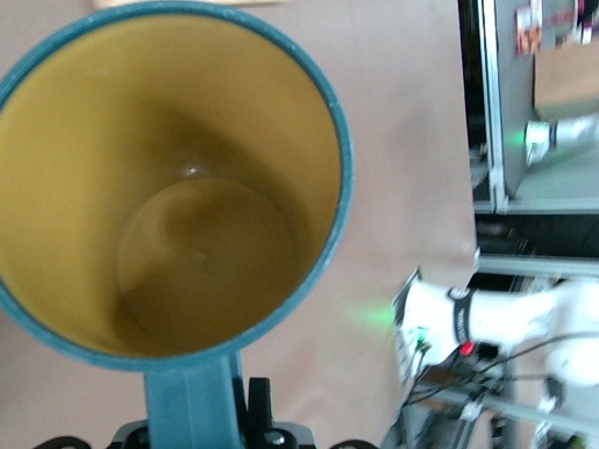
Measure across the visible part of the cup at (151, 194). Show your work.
Actual size ≈ 7.9 cm
Endpoints: (84, 361), (227, 8)
Size in the image = √((227 - 84)² + (361 - 8)²) = 381 px
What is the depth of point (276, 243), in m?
0.160
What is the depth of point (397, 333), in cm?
105.4
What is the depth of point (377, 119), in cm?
94.3
